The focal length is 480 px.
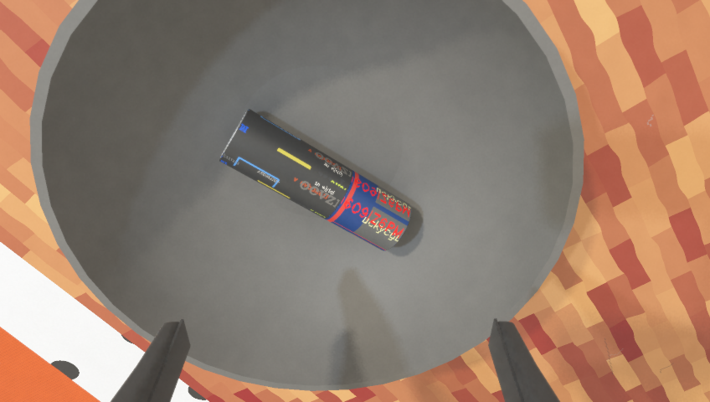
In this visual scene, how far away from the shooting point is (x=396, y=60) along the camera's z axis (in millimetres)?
166

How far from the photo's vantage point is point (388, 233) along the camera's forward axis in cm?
17.7

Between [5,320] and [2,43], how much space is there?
0.456ft

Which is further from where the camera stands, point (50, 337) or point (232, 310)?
point (50, 337)

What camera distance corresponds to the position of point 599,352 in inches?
9.75

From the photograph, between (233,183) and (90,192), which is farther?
(233,183)

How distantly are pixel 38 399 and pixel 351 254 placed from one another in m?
1.857

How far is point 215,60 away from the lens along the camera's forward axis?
0.162m

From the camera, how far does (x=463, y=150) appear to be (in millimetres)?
176

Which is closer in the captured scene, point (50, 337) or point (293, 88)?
point (293, 88)

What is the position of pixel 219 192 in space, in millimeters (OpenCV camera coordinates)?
(-53, -3, 191)

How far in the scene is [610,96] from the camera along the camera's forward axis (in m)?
0.179

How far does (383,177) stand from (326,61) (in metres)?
0.050

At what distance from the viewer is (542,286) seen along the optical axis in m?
0.225

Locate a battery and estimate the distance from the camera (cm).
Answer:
[316, 181], 16.7 cm

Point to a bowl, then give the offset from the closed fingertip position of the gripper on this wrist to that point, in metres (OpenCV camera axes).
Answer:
(354, 95), offset (0.004, -0.070, 0.058)

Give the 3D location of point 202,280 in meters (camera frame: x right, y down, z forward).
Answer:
(-0.060, 0.031, 0.188)

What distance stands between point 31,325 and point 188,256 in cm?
11.3

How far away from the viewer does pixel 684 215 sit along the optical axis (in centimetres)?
20.6
